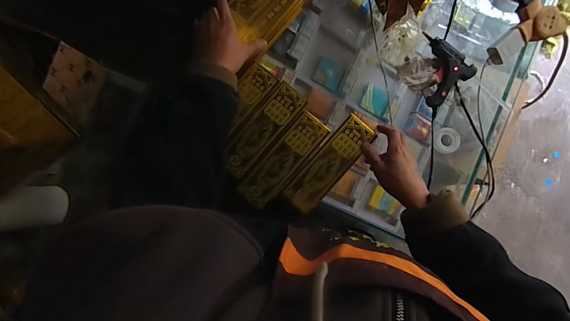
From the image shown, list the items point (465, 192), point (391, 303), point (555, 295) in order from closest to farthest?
point (391, 303)
point (555, 295)
point (465, 192)

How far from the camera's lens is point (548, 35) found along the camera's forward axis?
509mm

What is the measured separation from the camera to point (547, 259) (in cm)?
124.9

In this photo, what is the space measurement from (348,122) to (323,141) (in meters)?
0.058

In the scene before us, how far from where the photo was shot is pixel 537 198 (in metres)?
1.283

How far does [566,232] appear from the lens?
4.161 ft

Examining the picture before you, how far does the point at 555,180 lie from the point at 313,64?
4.621ft

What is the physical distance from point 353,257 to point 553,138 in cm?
158.3

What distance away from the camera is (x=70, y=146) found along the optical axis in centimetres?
40.4

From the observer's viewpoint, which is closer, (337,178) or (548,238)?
(337,178)

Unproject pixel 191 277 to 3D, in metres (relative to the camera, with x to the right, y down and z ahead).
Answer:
(-0.079, 0.098, 0.230)

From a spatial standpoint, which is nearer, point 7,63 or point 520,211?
point 7,63

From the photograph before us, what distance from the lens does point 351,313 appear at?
8.50 inches

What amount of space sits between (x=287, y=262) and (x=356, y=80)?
481mm

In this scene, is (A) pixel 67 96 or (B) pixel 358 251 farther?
(A) pixel 67 96

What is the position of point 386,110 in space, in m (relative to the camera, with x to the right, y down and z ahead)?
(0.250, -0.124, 0.674)

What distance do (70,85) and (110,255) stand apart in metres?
0.382

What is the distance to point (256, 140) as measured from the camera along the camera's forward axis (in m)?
0.491

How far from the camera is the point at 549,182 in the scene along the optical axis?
50.53 inches

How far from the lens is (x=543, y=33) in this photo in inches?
20.07

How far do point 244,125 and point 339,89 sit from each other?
265 mm

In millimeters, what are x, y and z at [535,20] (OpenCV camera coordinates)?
(461, -258, 501)

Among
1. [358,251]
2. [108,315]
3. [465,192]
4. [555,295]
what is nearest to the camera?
[108,315]
